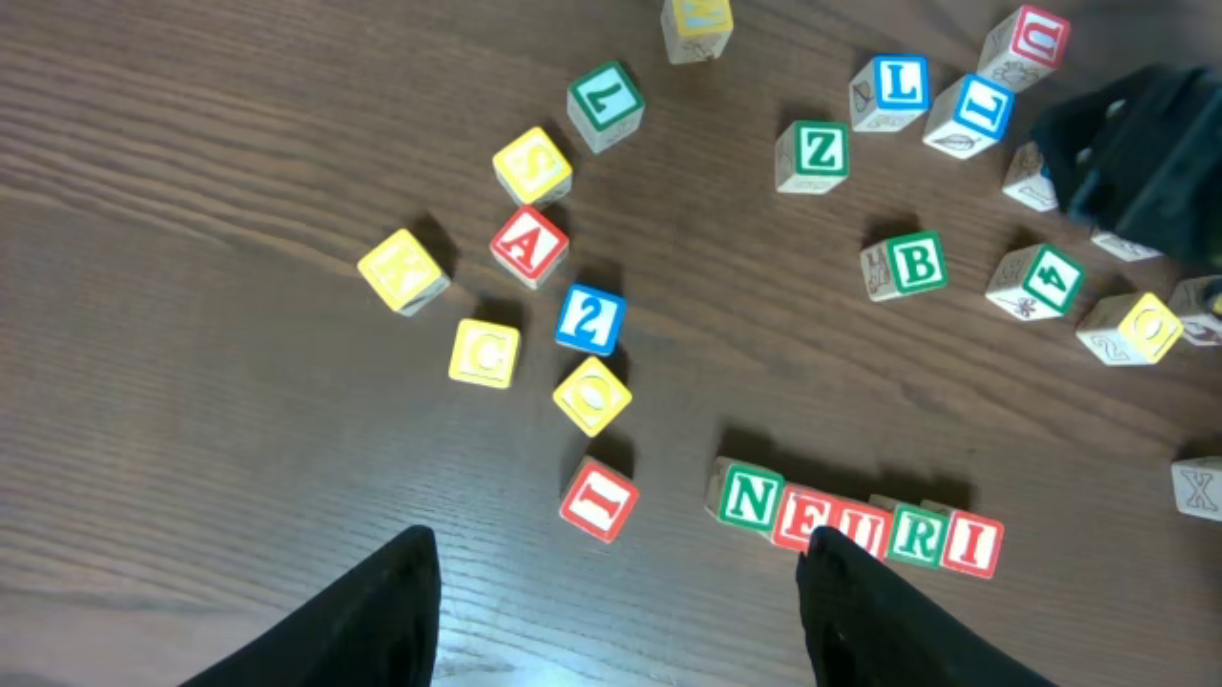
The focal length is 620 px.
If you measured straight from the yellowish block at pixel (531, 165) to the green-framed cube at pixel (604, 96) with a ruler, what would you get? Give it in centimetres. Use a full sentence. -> Taking depth into account, the yellowish block at pixel (531, 165) and the green-framed cube at pixel (604, 96) are 5.2cm apart.
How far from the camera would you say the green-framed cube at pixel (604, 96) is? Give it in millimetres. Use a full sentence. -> From the viewpoint of this photo, the green-framed cube at pixel (604, 96) is 317mm away.
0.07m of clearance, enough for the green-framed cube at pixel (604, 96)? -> Yes
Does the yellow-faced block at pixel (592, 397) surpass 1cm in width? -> Yes
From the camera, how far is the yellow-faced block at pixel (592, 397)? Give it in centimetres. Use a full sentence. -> The depth of the yellow-faced block at pixel (592, 397) is 30.7cm.
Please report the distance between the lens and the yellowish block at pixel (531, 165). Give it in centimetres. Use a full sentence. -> Along the camera's viewing axis, the yellowish block at pixel (531, 165) is 31.2cm out.
